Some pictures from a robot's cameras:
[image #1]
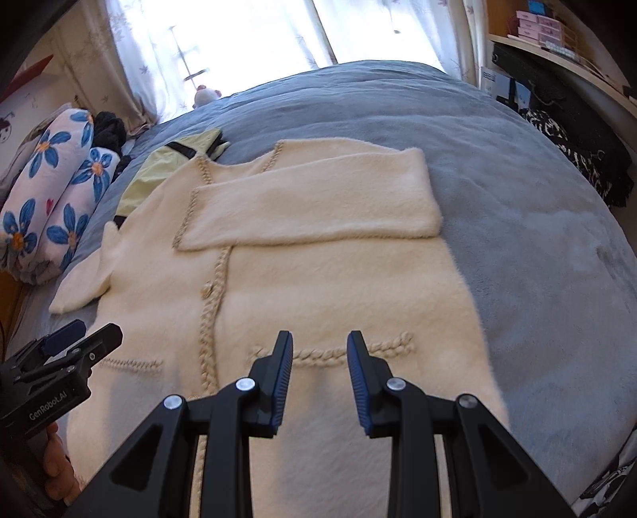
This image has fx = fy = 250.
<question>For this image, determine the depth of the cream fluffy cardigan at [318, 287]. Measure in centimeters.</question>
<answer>23.7 cm.</answer>
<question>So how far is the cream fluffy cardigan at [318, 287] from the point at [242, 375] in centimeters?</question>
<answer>11.0 cm.</answer>
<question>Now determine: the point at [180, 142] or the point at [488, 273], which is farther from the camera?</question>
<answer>The point at [180, 142].</answer>
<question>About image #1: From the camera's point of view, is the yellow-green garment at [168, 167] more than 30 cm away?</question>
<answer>Yes.</answer>
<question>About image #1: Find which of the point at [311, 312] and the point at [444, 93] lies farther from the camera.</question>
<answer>The point at [444, 93].</answer>
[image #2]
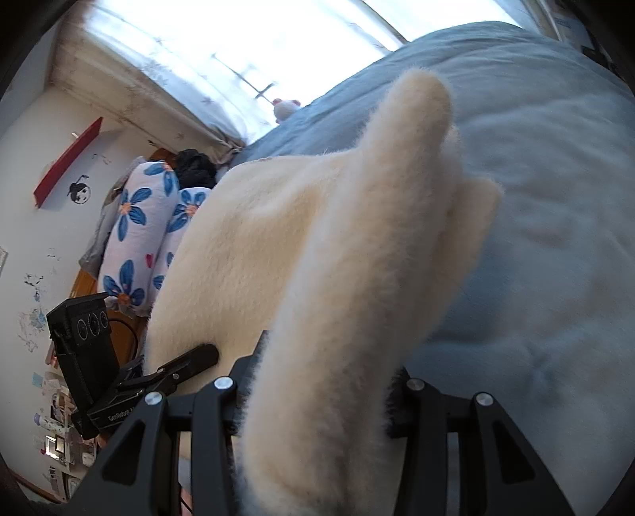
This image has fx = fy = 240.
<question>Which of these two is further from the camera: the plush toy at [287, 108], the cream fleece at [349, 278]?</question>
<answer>The plush toy.</answer>
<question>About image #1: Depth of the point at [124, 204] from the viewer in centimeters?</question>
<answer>42.0 cm.</answer>
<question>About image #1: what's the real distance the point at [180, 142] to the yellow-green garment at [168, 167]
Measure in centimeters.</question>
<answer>11.6 cm.</answer>
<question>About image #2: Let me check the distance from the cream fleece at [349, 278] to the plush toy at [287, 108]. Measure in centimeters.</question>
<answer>131.3 cm.</answer>
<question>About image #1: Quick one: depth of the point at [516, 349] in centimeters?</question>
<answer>16.3 cm.</answer>
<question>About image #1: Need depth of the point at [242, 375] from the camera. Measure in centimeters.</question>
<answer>19.3 cm.</answer>
